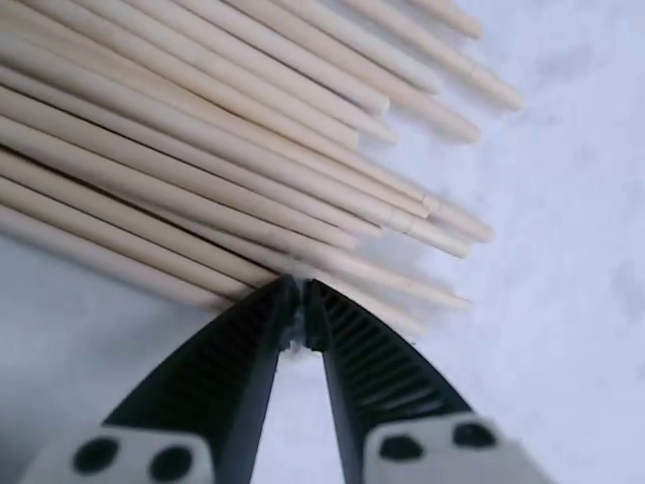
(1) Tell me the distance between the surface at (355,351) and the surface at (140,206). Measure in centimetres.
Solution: That's roughly 7.1 centimetres.
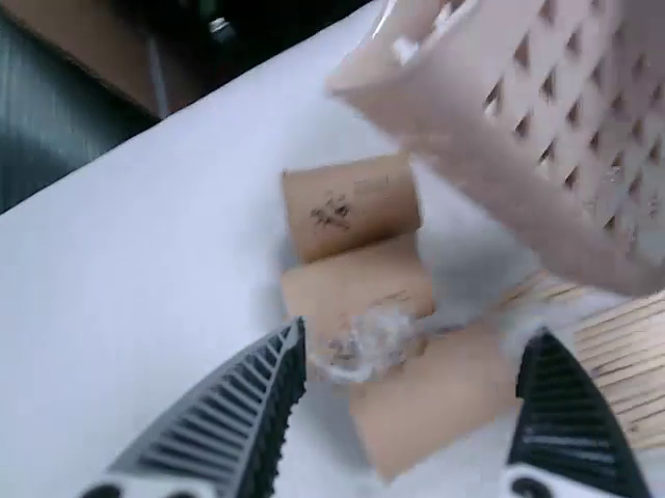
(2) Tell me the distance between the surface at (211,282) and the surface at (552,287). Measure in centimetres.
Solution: That's roughly 26.1 centimetres.
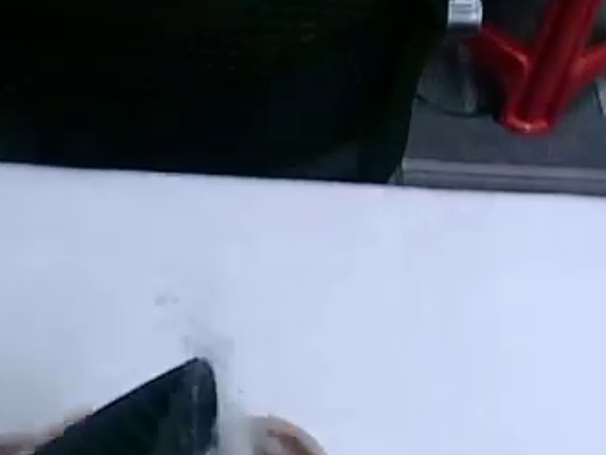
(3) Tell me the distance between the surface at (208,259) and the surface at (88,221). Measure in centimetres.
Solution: That's roughly 6.2 centimetres.
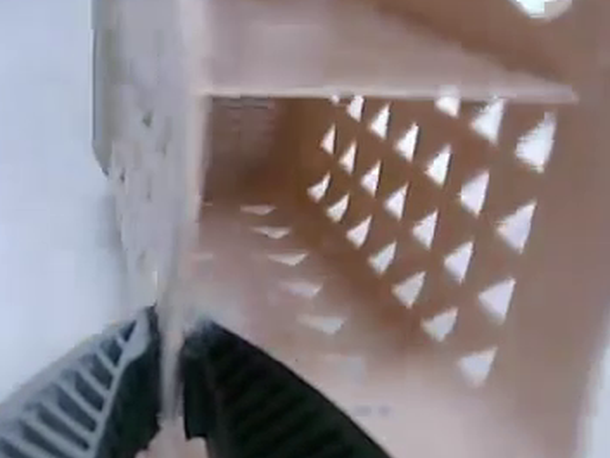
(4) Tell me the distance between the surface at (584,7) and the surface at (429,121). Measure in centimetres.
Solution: That's roughly 4.1 centimetres.
